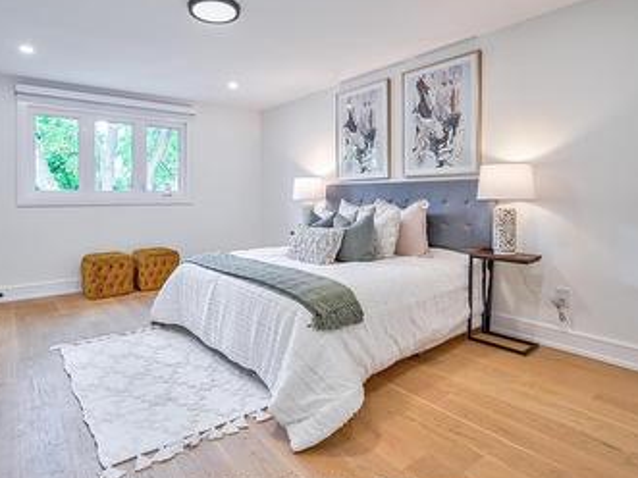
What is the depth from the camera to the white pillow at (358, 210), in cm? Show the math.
Edges: (338, 205), (374, 211)
Physical size across the line of sight ≈ 33.7 cm
Size in pixels = √((374 - 338)² + (211 - 205)²) = 36 px
Focal length ≈ 380 px
Distance from the camera = focal length × physical size / size in pixels = 380 × 33.7 / 36 = 355.7 cm
